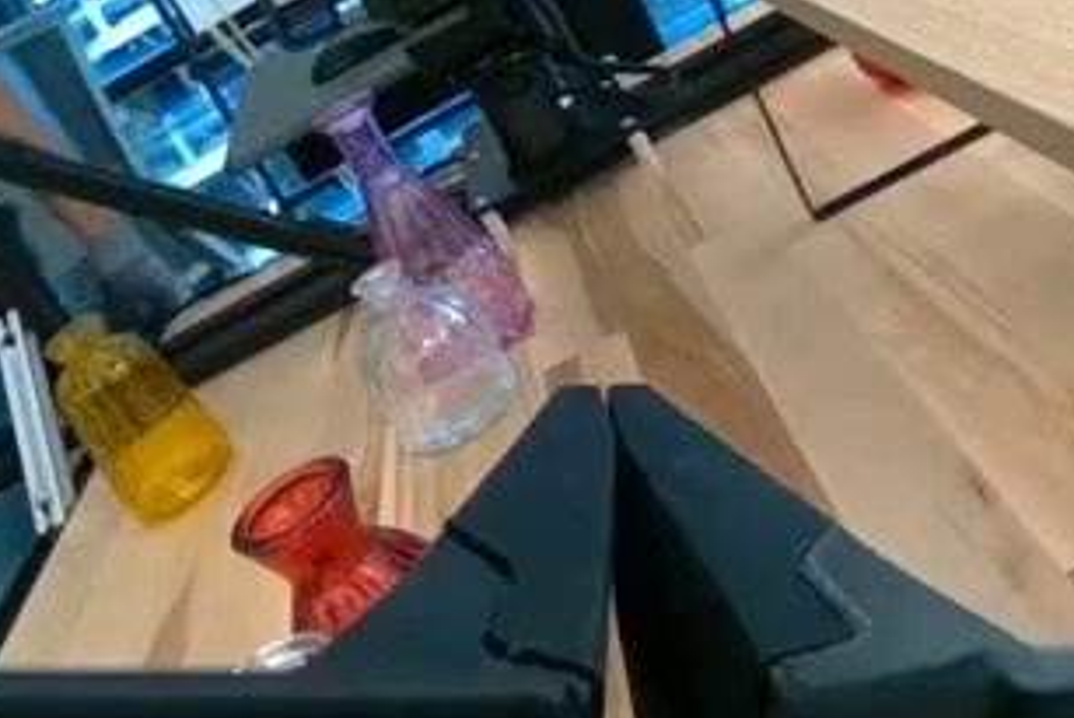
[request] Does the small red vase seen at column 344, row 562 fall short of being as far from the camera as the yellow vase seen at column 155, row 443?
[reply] Yes
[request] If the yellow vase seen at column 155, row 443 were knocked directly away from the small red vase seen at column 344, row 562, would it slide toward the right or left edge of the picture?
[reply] Left
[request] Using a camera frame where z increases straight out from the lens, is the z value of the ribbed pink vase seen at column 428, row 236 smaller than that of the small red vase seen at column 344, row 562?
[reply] No
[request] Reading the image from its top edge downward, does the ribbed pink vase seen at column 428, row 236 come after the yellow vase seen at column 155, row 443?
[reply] No
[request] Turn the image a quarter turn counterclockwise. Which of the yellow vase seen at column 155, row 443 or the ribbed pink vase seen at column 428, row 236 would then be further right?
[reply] The yellow vase
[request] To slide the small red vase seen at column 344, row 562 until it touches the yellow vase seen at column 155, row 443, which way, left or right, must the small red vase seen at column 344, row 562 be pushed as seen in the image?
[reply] Left
